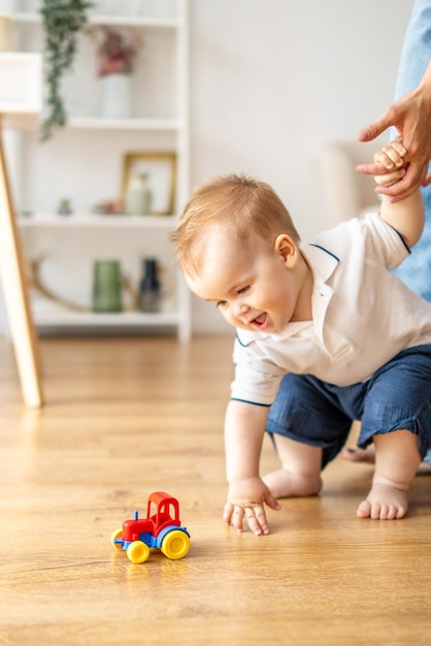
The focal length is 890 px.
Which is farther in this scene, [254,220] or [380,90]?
[380,90]

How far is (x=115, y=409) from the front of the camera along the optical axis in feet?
6.18

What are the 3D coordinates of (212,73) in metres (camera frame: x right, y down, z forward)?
(-0.01, -0.98, 3.51)

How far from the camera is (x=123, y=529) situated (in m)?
1.00

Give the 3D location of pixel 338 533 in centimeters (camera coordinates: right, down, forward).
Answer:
(15, 25, 107)

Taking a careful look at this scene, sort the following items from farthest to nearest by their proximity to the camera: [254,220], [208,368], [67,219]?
[67,219], [208,368], [254,220]

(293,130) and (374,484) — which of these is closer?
(374,484)

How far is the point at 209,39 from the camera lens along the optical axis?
138 inches

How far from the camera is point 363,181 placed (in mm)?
3059

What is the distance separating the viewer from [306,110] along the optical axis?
3568mm

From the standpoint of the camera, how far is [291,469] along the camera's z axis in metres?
1.25

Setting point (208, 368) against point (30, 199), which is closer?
point (208, 368)

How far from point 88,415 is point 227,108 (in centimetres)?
204

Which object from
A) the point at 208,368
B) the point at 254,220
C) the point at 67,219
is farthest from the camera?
the point at 67,219

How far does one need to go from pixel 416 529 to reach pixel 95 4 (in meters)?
2.57

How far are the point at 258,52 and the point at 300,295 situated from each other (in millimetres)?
2618

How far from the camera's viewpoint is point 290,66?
3549 mm

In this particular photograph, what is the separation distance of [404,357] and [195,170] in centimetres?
247

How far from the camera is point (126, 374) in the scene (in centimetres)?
239

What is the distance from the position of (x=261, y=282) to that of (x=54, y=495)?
437 millimetres

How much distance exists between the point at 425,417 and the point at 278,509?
28cm

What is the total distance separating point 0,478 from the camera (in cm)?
131

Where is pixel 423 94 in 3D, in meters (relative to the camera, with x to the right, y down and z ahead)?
(0.26, -0.28, 1.11)
